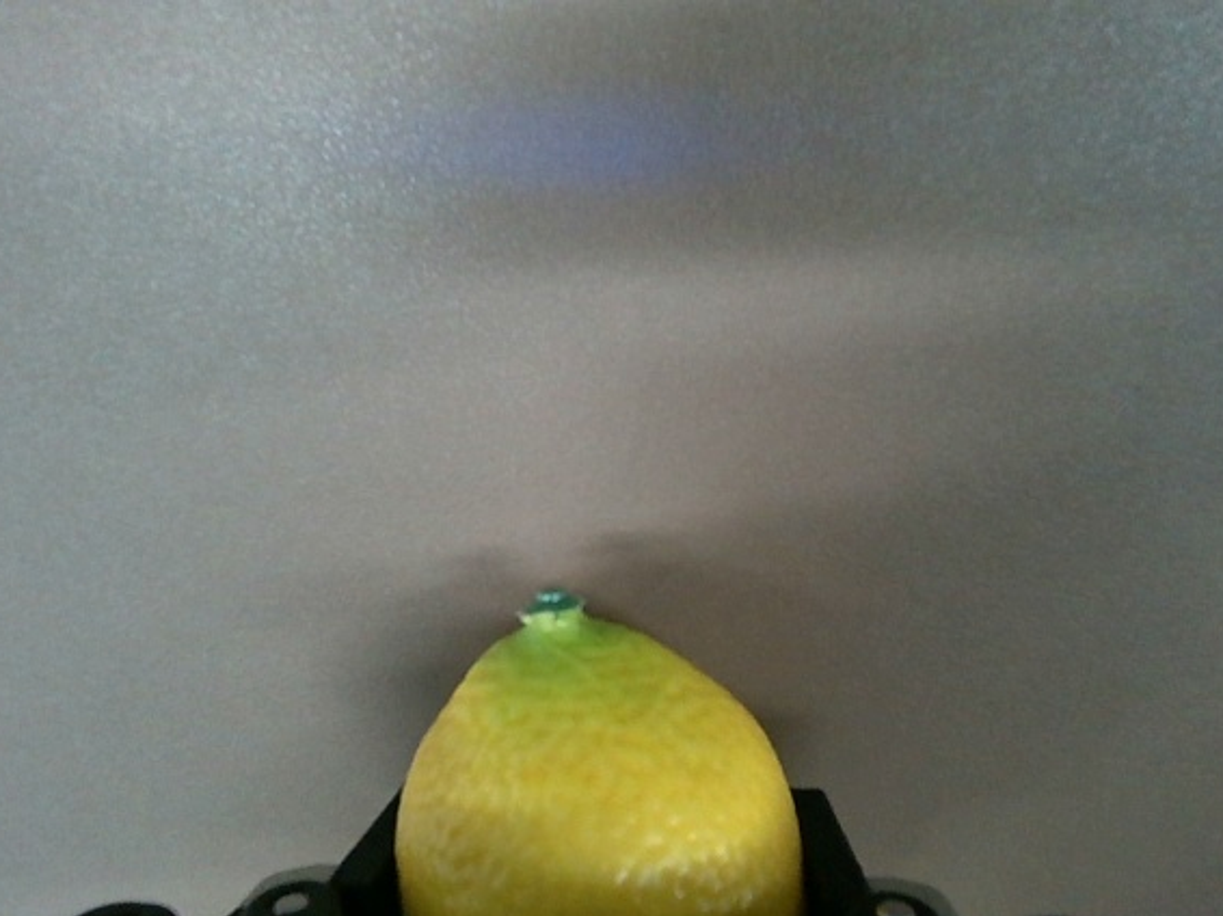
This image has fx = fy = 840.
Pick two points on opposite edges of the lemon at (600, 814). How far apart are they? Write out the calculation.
Real span ≈ 5.7 cm
Opposite edges: (398, 814), (794, 814)
Span in pixels = 794 - 398 = 396 px
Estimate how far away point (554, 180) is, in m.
0.117
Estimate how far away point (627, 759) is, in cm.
11.1
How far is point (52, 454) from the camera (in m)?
0.135
